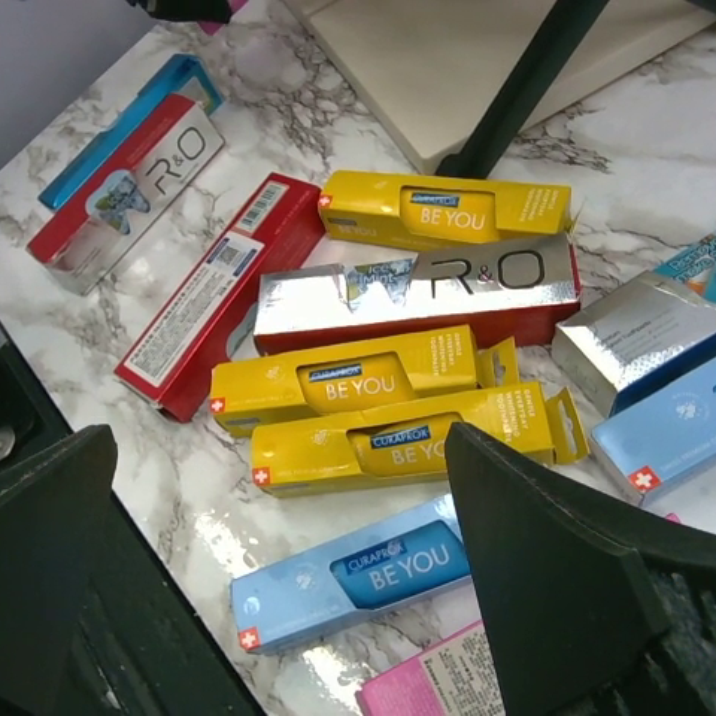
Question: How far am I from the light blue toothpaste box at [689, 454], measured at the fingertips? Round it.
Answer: 21 cm

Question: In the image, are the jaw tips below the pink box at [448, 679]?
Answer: no

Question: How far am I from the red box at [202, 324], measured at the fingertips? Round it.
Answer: 25 cm

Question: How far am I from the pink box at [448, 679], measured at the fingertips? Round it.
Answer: 17 cm

